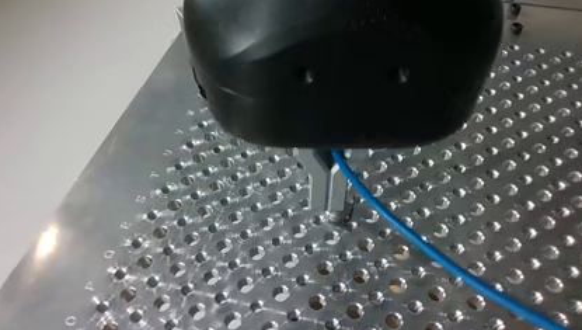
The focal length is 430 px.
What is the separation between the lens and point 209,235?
25.3cm

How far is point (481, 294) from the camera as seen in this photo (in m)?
0.222

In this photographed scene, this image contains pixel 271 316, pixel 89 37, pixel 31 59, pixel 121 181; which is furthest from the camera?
pixel 89 37

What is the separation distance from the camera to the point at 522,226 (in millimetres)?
247

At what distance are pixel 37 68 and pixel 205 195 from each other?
21.7cm

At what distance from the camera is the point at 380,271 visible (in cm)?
23.3

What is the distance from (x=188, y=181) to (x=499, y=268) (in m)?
0.194

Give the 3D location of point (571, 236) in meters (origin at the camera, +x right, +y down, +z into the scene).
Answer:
(0.161, 0.041, 0.242)

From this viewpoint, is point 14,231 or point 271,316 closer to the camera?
point 271,316

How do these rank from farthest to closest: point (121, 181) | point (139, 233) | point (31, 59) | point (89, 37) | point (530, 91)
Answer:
1. point (89, 37)
2. point (31, 59)
3. point (530, 91)
4. point (121, 181)
5. point (139, 233)

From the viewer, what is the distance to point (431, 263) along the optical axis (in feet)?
0.770

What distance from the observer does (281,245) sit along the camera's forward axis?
0.810 feet

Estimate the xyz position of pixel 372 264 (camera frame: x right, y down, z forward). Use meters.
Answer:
(0.045, 0.056, 0.236)

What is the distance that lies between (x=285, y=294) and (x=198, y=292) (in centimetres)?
4.7

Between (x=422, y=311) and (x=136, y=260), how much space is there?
16.0cm

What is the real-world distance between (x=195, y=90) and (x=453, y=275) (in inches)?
8.92

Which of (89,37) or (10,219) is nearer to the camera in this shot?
(10,219)

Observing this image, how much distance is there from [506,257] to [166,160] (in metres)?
0.219

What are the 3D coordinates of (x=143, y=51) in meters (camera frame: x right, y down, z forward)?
(-0.134, -0.103, 0.395)

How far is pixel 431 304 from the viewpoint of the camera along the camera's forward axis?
221 millimetres

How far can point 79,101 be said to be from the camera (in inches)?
13.47

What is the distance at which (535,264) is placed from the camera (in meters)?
0.232

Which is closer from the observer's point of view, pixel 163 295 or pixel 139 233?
pixel 163 295
